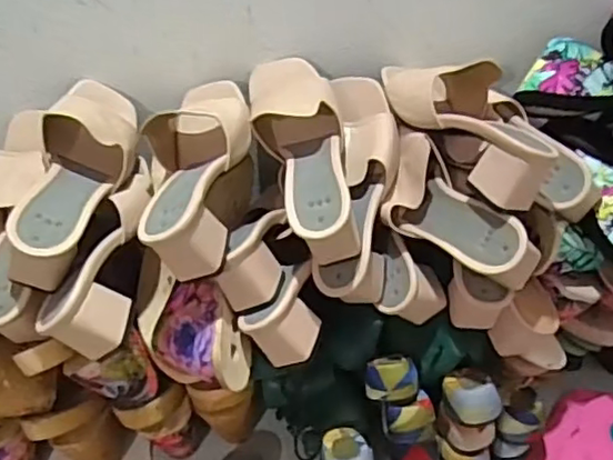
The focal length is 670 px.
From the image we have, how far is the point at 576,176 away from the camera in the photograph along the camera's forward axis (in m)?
0.628

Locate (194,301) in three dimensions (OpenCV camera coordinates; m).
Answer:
(-0.103, 0.066, 0.623)

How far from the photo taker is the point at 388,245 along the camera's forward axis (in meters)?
0.680

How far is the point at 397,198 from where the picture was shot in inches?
25.67

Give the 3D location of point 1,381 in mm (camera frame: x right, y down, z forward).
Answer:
(-284, 141, 628)

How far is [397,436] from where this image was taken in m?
0.660

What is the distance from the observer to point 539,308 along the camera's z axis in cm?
65.7

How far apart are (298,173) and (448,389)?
0.879 feet

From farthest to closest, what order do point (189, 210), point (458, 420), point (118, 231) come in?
point (458, 420)
point (118, 231)
point (189, 210)

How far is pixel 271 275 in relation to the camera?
0.611 m

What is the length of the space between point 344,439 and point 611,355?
337 mm

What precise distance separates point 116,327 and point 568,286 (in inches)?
17.59

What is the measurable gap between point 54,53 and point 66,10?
0.164ft

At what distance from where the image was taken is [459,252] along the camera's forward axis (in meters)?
0.606

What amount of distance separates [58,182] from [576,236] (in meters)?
0.487

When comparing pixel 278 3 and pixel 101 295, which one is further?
pixel 278 3

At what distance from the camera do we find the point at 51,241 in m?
0.549

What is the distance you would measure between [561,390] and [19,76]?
0.691 m

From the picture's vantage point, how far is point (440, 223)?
0.634m

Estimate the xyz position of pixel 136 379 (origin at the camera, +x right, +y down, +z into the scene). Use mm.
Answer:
(-161, 141, 635)

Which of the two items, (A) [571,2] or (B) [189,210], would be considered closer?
(B) [189,210]

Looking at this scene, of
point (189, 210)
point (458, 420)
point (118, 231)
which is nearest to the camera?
point (189, 210)

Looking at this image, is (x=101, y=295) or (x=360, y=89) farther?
(x=360, y=89)
